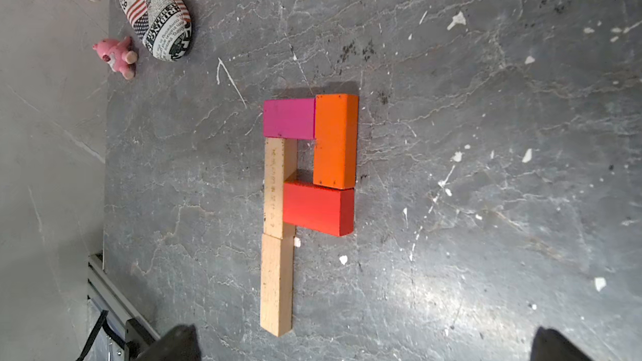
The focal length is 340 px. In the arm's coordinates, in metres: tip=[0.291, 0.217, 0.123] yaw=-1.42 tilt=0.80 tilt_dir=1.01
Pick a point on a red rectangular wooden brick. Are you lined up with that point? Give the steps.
Red rectangular wooden brick: at (317, 207)
Going straight down, the gripper lands at: (499, 255)
Gap right in the picture ≈ -0.122 m
Gap up in the picture ≈ 0.015 m
Picture right, in the arm's axes = (cos(yaw), sin(yaw)) = (cos(-1.42), sin(-1.42)) = (0.150, -0.989)
Picture up, in the arm's axes = (-sin(yaw), cos(yaw)) = (0.989, 0.150)
Move = gap right * picture right + gap up * picture up = -0.122 * (0.150, -0.989) + 0.015 * (0.989, 0.150) = (-0.003, 0.123) m
Target = tip + move = (0.291, 0.217) + (-0.003, 0.123) = (0.288, 0.340) m
Length of the move = sqrt((-0.003)^2 + 0.123^2) = 0.123 m
Lined up (within 0.02 m)? 0.123 >= 0.02, so no
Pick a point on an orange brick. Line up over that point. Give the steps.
Orange brick: at (334, 154)
Going straight down, the gripper lands at: (499, 255)
Gap right in the picture ≈ -0.106 m
Gap up in the picture ≈ 0.049 m
Picture right, in the arm's axes = (cos(yaw), sin(yaw)) = (cos(-1.42), sin(-1.42)) = (0.150, -0.989)
Picture up, in the arm's axes = (-sin(yaw), cos(yaw)) = (0.989, 0.150)
Move = gap right * picture right + gap up * picture up = -0.106 * (0.150, -0.989) + 0.049 * (0.989, 0.150) = (0.033, 0.112) m
Target = tip + move = (0.291, 0.217) + (0.033, 0.112) = (0.324, 0.329) m
Length of the move = sqrt(0.033^2 + 0.112^2) = 0.117 m
Lined up before moving (within 0.02 m)? 0.117 >= 0.02, so no
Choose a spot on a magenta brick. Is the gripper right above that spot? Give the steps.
Magenta brick: at (287, 115)
Going straight down, the gripper lands at: (499, 255)
Gap right in the picture ≈ -0.154 m
Gap up in the picture ≈ 0.077 m
Picture right, in the arm's axes = (cos(yaw), sin(yaw)) = (cos(-1.42), sin(-1.42)) = (0.150, -0.989)
Picture up, in the arm's axes = (-sin(yaw), cos(yaw)) = (0.989, 0.150)
Move = gap right * picture right + gap up * picture up = -0.154 * (0.150, -0.989) + 0.077 * (0.989, 0.150) = (0.053, 0.164) m
Target = tip + move = (0.291, 0.217) + (0.053, 0.164) = (0.344, 0.381) m
Length of the move = sqrt(0.053^2 + 0.164^2) = 0.172 m
Lined up (within 0.02 m)? 0.172 >= 0.02, so no
